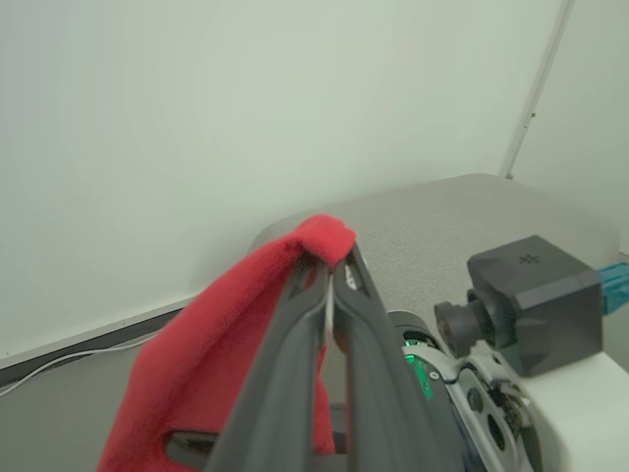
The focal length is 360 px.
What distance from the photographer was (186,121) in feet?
2.157

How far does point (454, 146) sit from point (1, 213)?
4.257 ft

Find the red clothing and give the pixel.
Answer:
(213, 354)

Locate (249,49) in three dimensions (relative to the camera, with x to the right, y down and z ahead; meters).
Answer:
(-0.124, -0.357, 0.679)

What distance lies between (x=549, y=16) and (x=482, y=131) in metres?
0.405

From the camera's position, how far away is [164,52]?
1.904 ft

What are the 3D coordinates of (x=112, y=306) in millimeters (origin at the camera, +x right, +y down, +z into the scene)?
(-392, 137, 702)

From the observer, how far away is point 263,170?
830 millimetres

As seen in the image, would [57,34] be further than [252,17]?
No

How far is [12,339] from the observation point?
23.40 inches

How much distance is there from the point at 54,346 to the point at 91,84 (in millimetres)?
467

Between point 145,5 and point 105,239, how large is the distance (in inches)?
15.48

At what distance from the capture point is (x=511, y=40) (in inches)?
45.15

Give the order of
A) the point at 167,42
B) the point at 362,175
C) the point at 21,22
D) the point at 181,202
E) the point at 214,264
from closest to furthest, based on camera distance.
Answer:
the point at 21,22 → the point at 167,42 → the point at 181,202 → the point at 214,264 → the point at 362,175

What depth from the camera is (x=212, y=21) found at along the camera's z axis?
0.611m

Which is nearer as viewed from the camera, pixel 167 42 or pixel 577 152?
pixel 167 42

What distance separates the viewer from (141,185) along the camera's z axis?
64.8 centimetres

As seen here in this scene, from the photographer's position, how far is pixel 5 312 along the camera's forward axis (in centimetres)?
57.1
